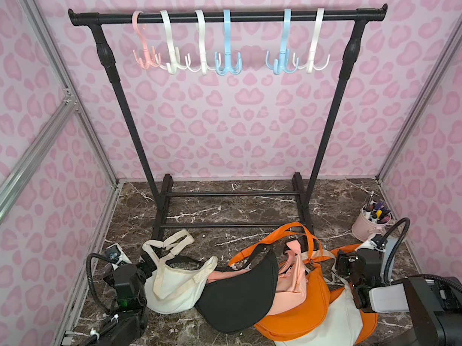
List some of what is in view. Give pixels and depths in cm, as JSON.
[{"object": "black sling bag", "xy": [234, 300], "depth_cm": 85.4}, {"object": "cream white crescent bag", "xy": [339, 333], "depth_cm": 78.6}, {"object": "small orange sling bag", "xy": [307, 322], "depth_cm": 79.1}, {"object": "pink shoulder bag", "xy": [291, 288], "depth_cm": 82.0}, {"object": "cream bag striped strap", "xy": [168, 288], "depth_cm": 89.8}, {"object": "large orange crescent bag", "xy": [369, 320], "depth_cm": 79.9}]
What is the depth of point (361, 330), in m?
0.773
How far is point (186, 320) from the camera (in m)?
0.851
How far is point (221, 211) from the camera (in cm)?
111.9
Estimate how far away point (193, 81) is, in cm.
94.6
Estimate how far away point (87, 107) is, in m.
1.005
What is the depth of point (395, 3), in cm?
77.7
